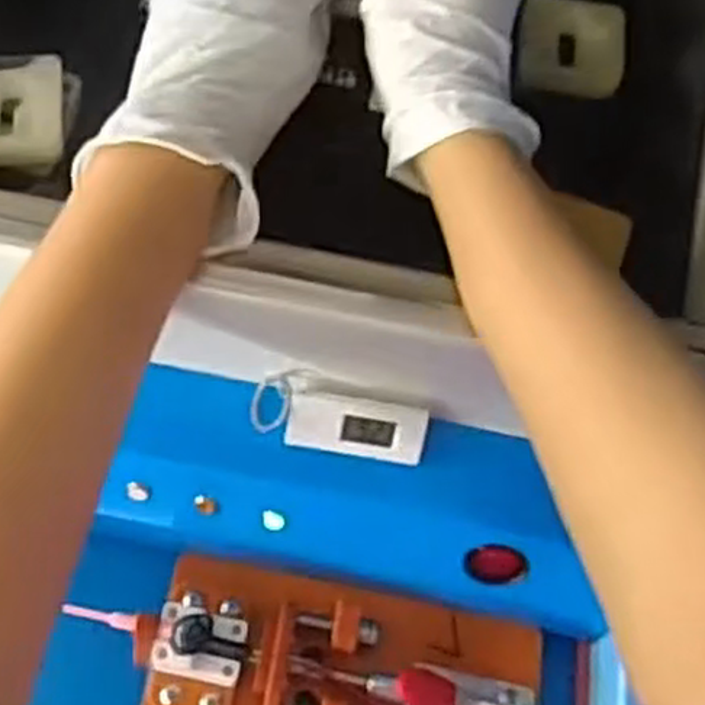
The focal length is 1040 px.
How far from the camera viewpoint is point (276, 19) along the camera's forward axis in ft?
1.35

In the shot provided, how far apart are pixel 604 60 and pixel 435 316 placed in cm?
18.2

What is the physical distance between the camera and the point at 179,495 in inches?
17.59

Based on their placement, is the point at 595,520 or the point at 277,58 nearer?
the point at 595,520

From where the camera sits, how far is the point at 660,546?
30.7cm

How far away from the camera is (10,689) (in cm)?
28.7

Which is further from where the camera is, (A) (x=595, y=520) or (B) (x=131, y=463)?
(B) (x=131, y=463)

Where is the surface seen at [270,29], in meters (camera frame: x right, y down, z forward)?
(-0.033, -0.129, 0.408)

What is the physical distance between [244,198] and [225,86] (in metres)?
0.04

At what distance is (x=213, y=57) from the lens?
39.5 cm

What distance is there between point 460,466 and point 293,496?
72 millimetres

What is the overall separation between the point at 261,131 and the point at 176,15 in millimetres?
61

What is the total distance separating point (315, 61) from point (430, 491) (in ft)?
0.62

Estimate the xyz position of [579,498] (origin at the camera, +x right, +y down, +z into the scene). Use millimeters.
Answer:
(70, 45, 335)

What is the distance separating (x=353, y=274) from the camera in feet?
1.31

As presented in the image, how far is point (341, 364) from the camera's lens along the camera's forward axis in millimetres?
443

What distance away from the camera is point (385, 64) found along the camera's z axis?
16.38 inches

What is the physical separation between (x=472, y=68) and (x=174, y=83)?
0.12 m

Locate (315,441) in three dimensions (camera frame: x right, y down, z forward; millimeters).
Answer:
(-16, 37, 438)

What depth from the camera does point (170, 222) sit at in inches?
14.12
